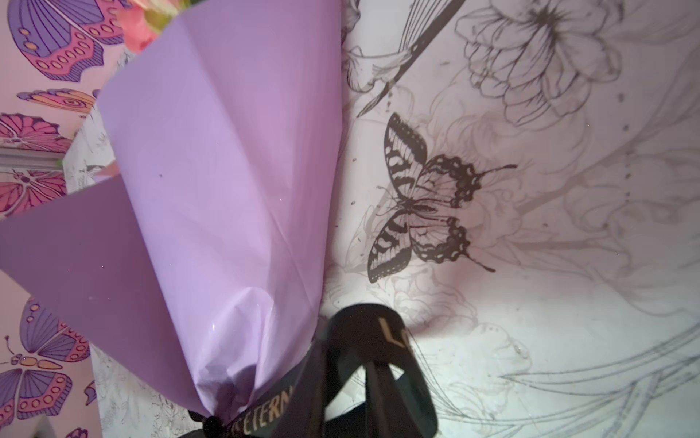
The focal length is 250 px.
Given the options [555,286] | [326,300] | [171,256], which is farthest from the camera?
[326,300]

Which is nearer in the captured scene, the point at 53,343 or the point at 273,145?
the point at 273,145

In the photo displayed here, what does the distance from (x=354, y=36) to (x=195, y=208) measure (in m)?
0.129

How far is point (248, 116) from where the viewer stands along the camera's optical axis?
0.120 meters

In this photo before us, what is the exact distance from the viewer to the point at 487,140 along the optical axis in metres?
0.114

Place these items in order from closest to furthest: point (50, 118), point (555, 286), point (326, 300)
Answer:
point (555, 286) → point (326, 300) → point (50, 118)

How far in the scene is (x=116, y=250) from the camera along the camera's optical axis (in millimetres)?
152

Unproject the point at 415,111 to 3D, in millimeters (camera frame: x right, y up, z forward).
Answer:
(38, 51, 131)

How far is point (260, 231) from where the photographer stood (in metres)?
0.121

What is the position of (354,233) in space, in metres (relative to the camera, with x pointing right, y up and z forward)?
(0.007, -0.012, 0.155)

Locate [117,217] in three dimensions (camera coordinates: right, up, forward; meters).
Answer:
(-0.146, -0.002, 0.159)

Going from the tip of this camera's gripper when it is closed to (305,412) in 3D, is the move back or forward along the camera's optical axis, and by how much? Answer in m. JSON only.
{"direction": "back", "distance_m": 0.031}

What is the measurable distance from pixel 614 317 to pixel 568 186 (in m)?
0.050

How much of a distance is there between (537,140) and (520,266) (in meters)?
0.052

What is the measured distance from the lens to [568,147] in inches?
3.91

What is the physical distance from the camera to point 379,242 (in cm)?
14.6

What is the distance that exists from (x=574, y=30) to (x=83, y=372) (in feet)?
2.995

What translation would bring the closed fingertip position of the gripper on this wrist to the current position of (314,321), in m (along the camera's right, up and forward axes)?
(-0.017, -0.013, 0.060)

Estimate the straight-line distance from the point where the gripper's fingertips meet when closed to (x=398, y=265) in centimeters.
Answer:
6.1

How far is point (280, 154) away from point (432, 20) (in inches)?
3.90

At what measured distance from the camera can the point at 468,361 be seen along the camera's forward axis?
0.124 m

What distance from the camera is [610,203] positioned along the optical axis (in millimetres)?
94

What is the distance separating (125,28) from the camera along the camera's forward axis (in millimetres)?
159

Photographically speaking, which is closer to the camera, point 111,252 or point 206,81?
point 206,81

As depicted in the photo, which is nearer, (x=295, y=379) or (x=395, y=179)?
(x=295, y=379)

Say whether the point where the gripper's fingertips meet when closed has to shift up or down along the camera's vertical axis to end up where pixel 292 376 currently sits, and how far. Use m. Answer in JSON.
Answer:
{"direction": "down", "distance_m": 0.026}

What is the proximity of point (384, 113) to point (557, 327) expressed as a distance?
0.125 meters
